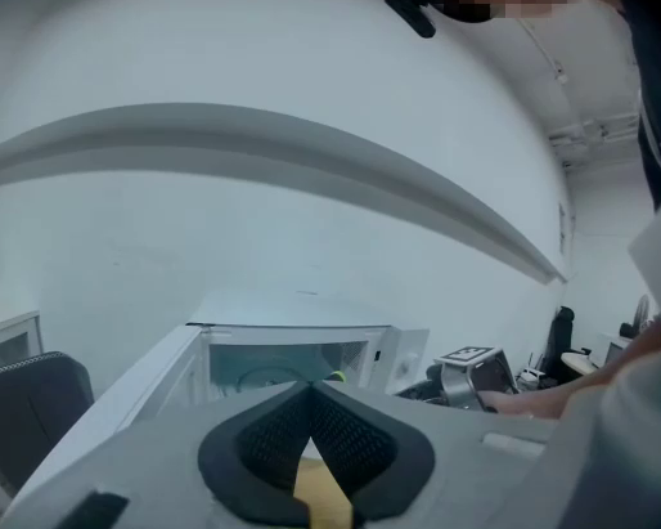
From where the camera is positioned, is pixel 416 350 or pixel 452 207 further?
pixel 452 207

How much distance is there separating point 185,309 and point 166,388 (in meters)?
0.543

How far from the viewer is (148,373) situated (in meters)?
0.097

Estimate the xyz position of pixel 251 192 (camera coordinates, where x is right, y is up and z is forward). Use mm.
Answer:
(-256, 244, 599)

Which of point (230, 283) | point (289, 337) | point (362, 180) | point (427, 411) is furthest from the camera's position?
point (362, 180)

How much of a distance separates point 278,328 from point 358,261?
50.1 centimetres

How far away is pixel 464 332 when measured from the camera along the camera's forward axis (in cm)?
96.7

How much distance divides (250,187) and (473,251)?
113.4 cm

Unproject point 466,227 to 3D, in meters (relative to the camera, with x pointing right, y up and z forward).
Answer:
(0.725, 0.212, 0.946)

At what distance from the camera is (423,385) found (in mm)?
182

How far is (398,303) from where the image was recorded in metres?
0.792

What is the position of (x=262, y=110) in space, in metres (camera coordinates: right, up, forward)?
(-0.175, 0.437, 0.455)

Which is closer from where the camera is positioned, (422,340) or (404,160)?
(422,340)

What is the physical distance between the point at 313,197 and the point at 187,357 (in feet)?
2.024

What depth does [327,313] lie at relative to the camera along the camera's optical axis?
15.47 inches

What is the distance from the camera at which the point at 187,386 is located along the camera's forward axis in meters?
0.150

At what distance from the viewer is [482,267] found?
1007 millimetres

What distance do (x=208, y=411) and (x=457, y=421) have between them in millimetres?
101

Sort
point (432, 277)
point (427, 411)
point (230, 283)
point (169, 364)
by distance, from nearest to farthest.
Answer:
point (427, 411)
point (169, 364)
point (230, 283)
point (432, 277)

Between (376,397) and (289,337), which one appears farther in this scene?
(289,337)

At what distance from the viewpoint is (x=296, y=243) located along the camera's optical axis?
64.9 centimetres

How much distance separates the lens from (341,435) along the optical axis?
69mm

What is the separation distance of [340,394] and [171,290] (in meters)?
0.673
